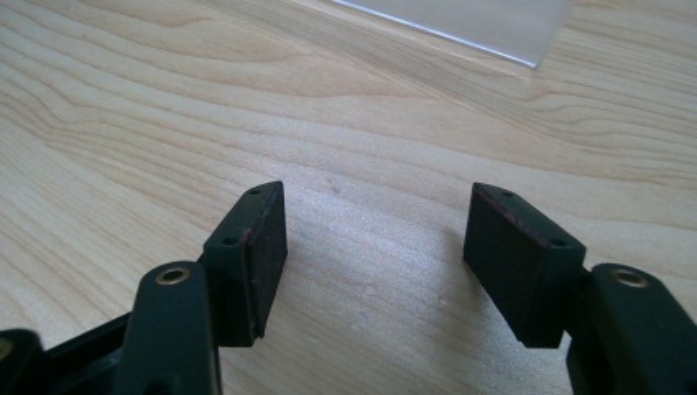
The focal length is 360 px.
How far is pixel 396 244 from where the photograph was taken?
108 millimetres

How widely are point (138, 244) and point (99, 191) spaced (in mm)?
26

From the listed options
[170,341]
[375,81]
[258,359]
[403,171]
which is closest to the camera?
[170,341]

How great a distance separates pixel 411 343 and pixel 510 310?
3.0cm

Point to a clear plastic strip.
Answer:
[461, 20]

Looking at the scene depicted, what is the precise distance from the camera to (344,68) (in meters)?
0.145

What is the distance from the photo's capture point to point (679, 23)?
162 millimetres

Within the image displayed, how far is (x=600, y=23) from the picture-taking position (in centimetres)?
16.2

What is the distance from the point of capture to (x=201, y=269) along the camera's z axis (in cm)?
6.2

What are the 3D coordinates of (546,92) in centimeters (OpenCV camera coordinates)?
(8.0, -4.2, 14.0)

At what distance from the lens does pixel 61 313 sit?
97mm

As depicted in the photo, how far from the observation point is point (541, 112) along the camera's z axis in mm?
135

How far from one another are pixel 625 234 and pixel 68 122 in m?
0.195

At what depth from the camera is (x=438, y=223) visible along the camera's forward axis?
0.366 feet

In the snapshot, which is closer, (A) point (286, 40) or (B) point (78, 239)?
(B) point (78, 239)

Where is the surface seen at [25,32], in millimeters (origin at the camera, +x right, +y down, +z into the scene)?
(-139, -72, 154)

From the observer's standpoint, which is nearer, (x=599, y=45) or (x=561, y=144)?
(x=561, y=144)

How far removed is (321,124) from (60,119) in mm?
97
